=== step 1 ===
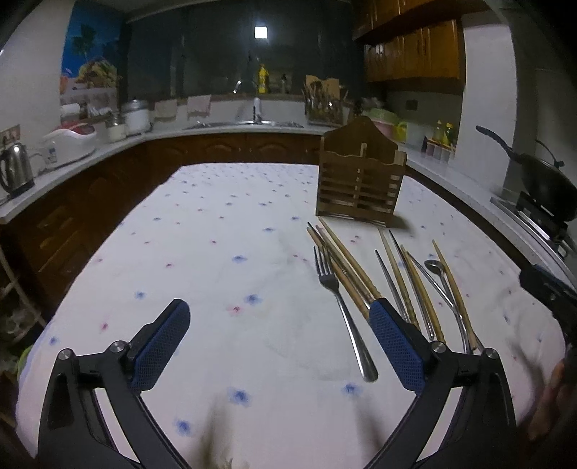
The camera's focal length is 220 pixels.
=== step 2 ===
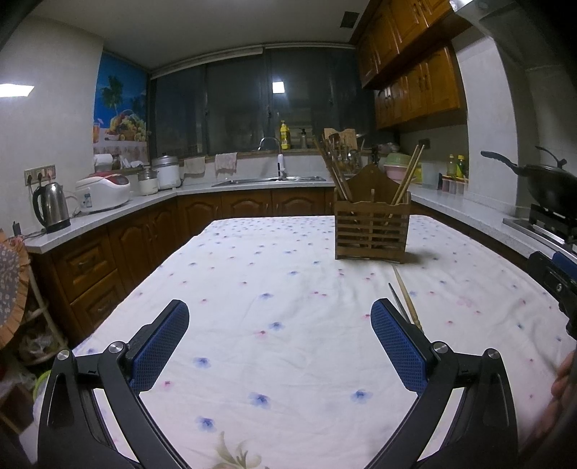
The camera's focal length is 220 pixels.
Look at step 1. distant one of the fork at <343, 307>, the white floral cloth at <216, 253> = the white floral cloth
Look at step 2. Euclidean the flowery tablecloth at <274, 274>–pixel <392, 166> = 1.669 m
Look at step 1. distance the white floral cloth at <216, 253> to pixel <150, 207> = 0.213 m
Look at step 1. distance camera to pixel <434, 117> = 1.084 m
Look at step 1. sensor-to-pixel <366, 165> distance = 0.323 m
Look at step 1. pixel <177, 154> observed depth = 1.294 m
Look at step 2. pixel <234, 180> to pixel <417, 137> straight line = 1.708 m
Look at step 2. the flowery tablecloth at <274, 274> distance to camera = 0.380 m
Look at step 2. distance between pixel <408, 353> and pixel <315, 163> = 1.943 m
